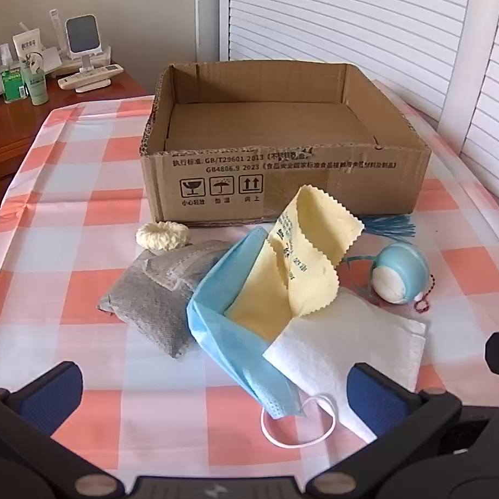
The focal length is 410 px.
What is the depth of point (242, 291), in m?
0.278
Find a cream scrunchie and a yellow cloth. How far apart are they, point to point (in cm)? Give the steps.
Cream scrunchie: at (163, 236), depth ≈ 32.4 cm
Yellow cloth: at (307, 258), depth ≈ 25.6 cm
Offset across the image ≈ 10.3 cm
Depth offset = 32.4 − 25.6 = 6.8 cm
Total distance = √(offset across the image² + depth offset²) = √(10.3² + 6.8²) = 12.3 cm
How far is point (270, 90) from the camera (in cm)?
50.7
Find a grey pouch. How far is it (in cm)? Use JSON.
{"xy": [155, 296], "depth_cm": 28.9}
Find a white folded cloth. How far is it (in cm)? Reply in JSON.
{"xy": [351, 345], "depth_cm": 24.3}
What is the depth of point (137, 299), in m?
0.289
